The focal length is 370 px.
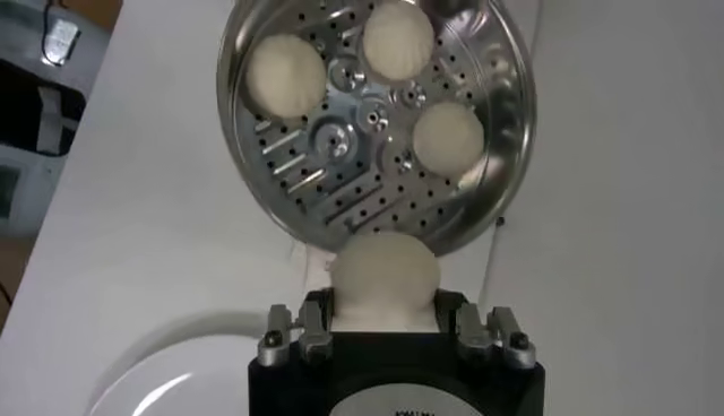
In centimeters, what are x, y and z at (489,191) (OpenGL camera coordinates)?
(12.8, 1.9, -38.4)

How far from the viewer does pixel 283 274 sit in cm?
50.6

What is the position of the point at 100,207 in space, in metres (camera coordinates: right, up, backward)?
(-0.331, 0.003, -0.456)

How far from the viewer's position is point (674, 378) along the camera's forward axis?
662 millimetres

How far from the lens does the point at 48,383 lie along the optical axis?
1.410 feet

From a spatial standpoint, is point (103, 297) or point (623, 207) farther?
point (623, 207)

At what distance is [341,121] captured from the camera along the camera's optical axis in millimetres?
386

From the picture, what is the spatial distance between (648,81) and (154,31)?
81.8 centimetres

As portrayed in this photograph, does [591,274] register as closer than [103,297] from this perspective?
No

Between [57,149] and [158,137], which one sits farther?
[57,149]

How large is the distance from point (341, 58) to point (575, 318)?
0.562 meters

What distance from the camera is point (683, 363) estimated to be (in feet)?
2.194

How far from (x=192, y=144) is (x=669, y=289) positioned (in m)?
0.838

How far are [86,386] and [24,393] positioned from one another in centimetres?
6.0

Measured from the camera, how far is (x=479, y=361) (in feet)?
0.479

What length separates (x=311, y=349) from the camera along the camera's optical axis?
0.146 metres

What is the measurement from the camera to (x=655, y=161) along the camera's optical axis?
0.673 metres

